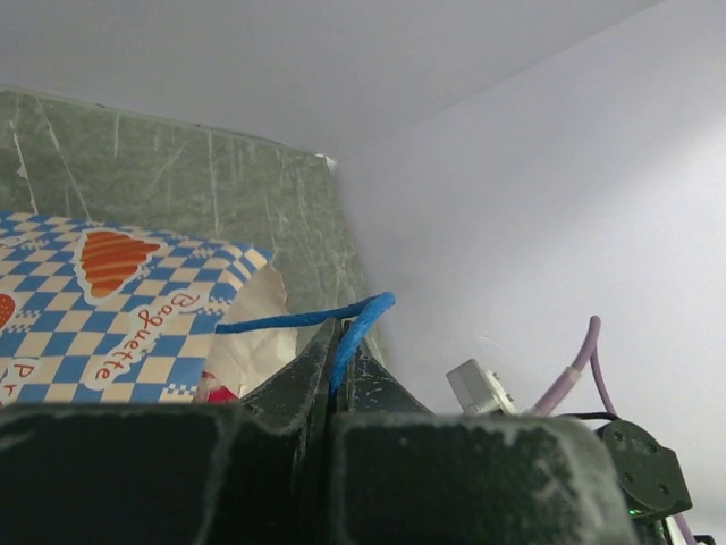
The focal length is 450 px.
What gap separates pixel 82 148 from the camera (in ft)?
1.64

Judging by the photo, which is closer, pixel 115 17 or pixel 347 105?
pixel 115 17

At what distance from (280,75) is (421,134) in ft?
1.25

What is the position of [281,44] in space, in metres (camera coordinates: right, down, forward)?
(-0.098, -0.282, 0.539)

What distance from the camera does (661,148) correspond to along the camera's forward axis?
0.72m

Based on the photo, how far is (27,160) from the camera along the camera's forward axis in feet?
1.46

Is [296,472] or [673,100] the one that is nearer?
[296,472]

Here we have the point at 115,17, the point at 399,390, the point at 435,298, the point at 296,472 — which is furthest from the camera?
the point at 435,298

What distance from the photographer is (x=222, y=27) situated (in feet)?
1.56

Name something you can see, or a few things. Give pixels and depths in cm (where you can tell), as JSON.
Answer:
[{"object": "wall", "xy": [546, 172], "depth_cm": 80.5}, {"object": "blue cord", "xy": [307, 316]}]

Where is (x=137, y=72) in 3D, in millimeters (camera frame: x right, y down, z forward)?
(-258, -234, 506)

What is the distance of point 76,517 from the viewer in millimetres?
31

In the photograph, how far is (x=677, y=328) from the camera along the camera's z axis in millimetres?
736

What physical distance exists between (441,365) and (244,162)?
56.5cm

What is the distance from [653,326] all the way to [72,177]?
34.76 inches

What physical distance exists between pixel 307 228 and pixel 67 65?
44.8cm

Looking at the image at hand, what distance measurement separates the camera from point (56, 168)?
0.47 metres

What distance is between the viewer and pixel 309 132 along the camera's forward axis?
2.688 feet
